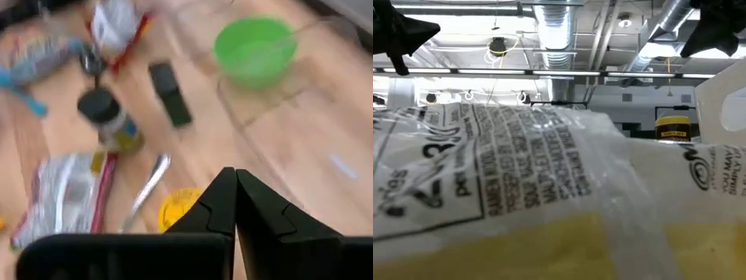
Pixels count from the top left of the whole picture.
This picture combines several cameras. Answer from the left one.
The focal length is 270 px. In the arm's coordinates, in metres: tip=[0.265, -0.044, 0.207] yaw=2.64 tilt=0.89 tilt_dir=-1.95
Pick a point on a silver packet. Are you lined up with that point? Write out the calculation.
Silver packet: pixel (69, 194)
Spot straight below the gripper: (249, 250)
Error right in the image ≈ -0.208 m
Error up in the image ≈ 0.059 m
Image right, in the arm's axes = (cos(yaw), sin(yaw)) = (cos(2.64), sin(2.64)) = (-0.877, 0.481)
Image up, in the arm's axes = (-sin(yaw), cos(yaw)) = (-0.481, -0.877)
Move = error right · image right + error up · image up = -0.208 · (-0.877, 0.481) + 0.059 · (-0.481, -0.877) = (0.154, -0.152) m
Goal = tip + move = (0.265, -0.044) + (0.154, -0.152) = (0.419, -0.196) m
Length of the move = √(0.154² + (-0.152)²) = 0.216 m
Lined up (within 0.02 m)? 0.216 ≥ 0.02, so no
